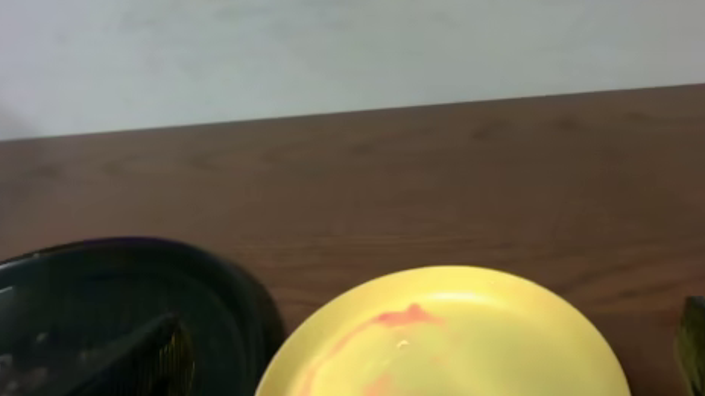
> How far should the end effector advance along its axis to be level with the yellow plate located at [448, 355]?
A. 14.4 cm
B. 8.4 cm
A
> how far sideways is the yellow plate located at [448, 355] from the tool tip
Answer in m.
0.016 m right
